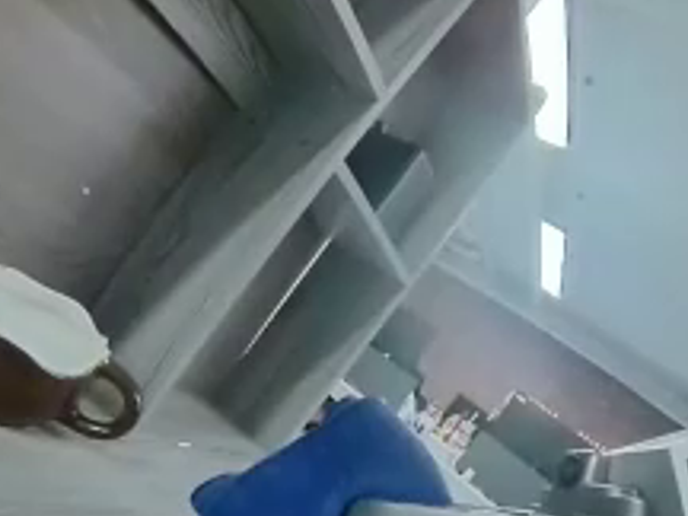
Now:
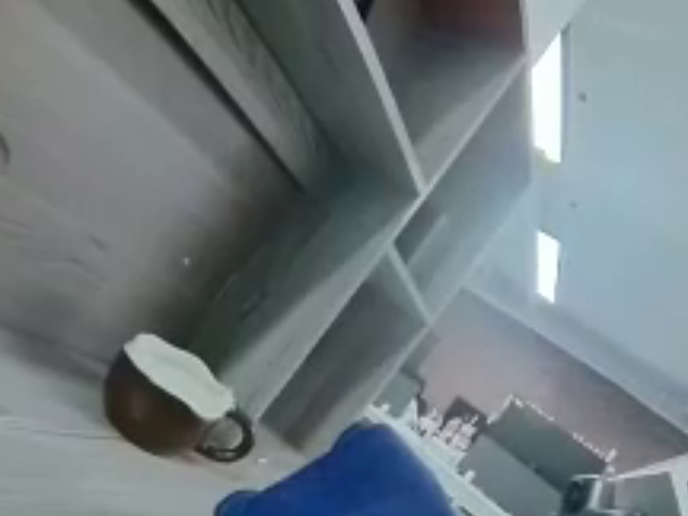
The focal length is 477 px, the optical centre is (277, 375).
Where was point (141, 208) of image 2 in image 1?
[19, 119]
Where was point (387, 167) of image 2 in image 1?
[336, 71]
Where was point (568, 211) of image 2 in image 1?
[574, 203]
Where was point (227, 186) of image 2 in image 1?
[139, 99]
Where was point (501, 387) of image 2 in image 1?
[504, 384]
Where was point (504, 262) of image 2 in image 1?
[507, 255]
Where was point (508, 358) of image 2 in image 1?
[512, 356]
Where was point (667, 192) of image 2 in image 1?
[676, 181]
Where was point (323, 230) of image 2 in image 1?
[259, 153]
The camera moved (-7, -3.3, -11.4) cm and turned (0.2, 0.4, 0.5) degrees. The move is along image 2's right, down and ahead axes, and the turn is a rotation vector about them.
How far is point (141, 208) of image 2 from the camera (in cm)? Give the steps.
Same point in image 1: (19, 119)
Lens distortion: too large to triangulate
Depth by eye: about 41.9 cm
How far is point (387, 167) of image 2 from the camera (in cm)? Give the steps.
Same point in image 1: (336, 71)
Lens distortion: too large to triangulate
Depth by eye: about 45.7 cm
